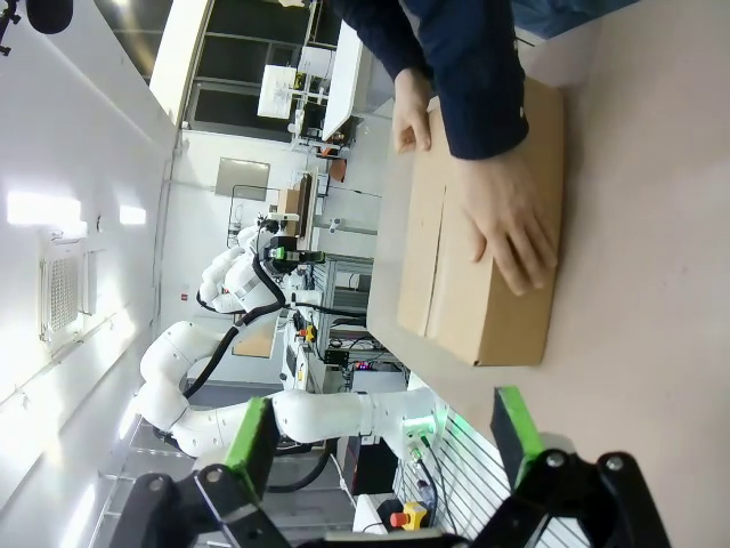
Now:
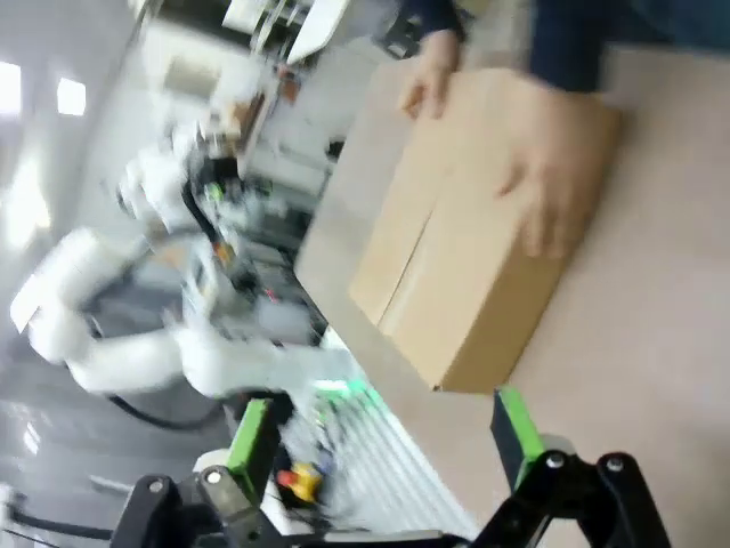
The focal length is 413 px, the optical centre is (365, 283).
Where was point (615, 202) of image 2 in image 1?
[578, 171]
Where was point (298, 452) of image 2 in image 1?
[405, 494]
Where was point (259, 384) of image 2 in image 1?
[351, 431]
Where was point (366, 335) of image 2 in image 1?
[431, 362]
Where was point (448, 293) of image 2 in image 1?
[462, 290]
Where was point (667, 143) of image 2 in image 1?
[602, 103]
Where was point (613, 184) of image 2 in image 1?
[573, 157]
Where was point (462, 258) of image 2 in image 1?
[465, 258]
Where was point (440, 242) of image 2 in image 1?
[450, 253]
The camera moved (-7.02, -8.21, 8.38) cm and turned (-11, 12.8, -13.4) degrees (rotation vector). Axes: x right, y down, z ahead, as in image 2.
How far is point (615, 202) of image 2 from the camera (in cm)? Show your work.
Same point in image 1: (578, 171)
Lens distortion: too large to triangulate
Estimated depth ≈ 36.7 cm
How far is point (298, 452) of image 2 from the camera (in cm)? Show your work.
Same point in image 1: (405, 494)
Lens distortion: too large to triangulate
Estimated depth ≈ 105.3 cm
